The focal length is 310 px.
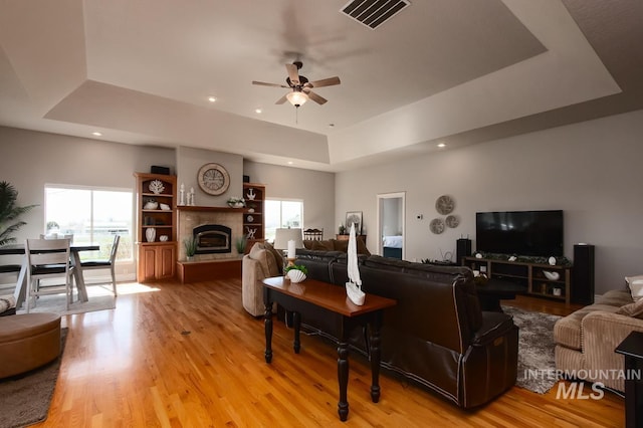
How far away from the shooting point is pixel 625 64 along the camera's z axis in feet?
11.0

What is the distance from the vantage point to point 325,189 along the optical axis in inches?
397

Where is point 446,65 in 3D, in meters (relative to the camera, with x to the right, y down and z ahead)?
(1.73, -2.05, 4.32)

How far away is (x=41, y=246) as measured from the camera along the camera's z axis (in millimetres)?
4348

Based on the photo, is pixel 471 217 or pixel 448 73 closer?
pixel 448 73

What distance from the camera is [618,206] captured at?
4.89 meters

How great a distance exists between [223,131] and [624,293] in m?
6.95

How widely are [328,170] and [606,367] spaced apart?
8.13 meters

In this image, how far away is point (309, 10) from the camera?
323 cm

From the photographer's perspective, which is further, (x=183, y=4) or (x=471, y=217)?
(x=471, y=217)

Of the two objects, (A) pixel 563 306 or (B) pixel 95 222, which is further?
(B) pixel 95 222

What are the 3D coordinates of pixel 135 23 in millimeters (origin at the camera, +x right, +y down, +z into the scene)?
(-2042, -2086, 3422)

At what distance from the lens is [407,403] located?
7.48 feet

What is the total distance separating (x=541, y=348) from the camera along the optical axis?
3234 millimetres

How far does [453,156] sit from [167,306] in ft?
20.9

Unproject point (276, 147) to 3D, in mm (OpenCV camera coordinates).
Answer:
(-1082, -1617, 7559)

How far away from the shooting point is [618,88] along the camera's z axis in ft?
13.0

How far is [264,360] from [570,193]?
564 centimetres

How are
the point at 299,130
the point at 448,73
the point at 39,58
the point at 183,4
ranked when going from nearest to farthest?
the point at 183,4, the point at 39,58, the point at 448,73, the point at 299,130

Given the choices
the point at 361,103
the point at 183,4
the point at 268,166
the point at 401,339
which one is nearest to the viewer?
the point at 401,339

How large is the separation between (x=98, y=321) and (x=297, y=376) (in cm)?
308

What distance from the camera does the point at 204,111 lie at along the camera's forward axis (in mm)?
6238

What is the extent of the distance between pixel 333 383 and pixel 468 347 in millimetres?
1123
